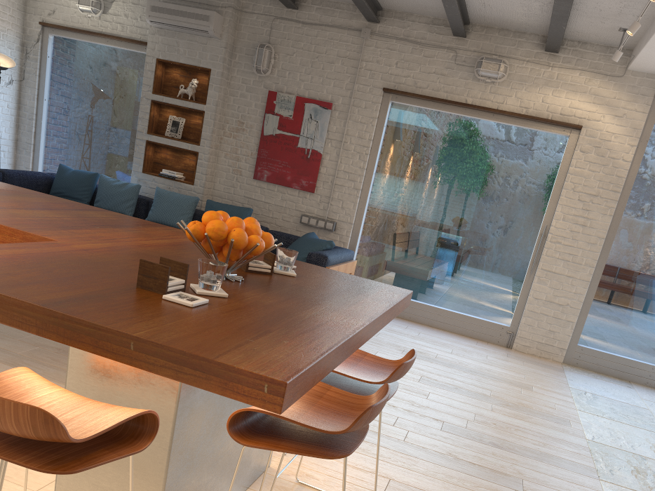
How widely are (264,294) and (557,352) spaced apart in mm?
5154

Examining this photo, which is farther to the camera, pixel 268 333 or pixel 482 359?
pixel 482 359

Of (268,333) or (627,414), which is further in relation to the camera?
(627,414)

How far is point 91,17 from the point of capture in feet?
25.4

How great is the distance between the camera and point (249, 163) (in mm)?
7253

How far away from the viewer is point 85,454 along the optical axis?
1.37 m

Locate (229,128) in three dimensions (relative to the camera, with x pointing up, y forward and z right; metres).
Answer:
(1.30, 7.30, -1.11)

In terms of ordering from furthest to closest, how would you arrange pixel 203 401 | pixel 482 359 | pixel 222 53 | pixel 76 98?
1. pixel 76 98
2. pixel 222 53
3. pixel 482 359
4. pixel 203 401

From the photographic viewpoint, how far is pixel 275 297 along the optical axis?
203cm

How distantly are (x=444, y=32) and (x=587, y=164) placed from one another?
6.35 ft

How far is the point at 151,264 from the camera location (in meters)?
1.74

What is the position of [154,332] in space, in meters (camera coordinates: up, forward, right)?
(-0.20, 1.37, -0.39)

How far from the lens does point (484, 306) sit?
262 inches

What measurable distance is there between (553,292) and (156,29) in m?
5.17

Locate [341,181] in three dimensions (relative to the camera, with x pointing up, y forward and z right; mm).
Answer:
(684, 6953, 158)

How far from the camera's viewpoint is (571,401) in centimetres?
495

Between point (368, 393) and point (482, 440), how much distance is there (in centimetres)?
175

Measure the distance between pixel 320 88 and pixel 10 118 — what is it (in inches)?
157

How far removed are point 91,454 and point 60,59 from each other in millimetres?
7635

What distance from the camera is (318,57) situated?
22.9 ft

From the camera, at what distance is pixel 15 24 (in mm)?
7861

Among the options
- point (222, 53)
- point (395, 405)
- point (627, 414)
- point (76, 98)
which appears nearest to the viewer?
point (395, 405)

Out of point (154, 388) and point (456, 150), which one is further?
point (456, 150)
